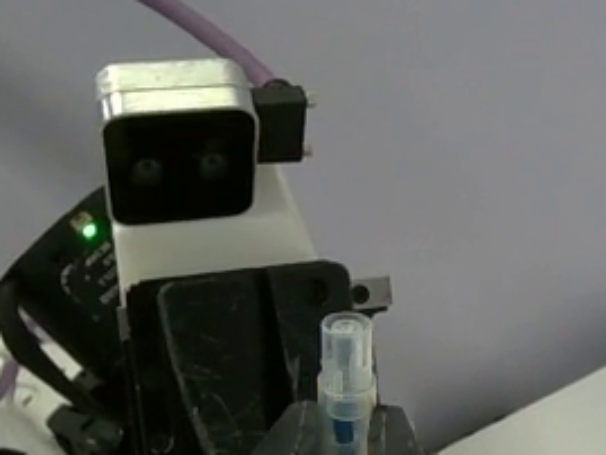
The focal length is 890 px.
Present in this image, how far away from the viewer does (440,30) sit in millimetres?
655

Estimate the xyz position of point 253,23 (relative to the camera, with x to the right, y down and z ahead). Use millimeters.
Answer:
(-34, -144, 652)

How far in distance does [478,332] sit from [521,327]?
0.037m

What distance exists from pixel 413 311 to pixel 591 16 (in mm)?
271

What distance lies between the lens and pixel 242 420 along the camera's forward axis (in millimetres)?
221

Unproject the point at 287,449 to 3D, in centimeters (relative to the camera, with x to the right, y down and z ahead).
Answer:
(-0.2, 3.0, 11.8)

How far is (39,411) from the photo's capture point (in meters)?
0.448

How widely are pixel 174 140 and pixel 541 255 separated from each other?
53.5cm

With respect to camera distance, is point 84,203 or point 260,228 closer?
point 260,228

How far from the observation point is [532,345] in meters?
0.755

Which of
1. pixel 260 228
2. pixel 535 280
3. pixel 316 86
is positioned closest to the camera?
pixel 260 228

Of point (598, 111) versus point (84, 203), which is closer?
point (84, 203)

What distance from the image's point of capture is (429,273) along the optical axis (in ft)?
2.389

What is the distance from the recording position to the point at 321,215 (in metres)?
0.708

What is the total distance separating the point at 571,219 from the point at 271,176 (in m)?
0.497

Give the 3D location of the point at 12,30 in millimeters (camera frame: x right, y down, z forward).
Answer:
(-202, -136, 654)

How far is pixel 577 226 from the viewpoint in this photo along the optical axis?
0.714 m

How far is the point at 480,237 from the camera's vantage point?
0.716m

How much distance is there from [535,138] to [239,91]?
48.4cm

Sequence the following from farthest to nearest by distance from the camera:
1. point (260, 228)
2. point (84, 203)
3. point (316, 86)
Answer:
1. point (316, 86)
2. point (84, 203)
3. point (260, 228)

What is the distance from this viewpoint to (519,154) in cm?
69.0

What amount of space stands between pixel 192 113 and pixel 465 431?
61.6 cm
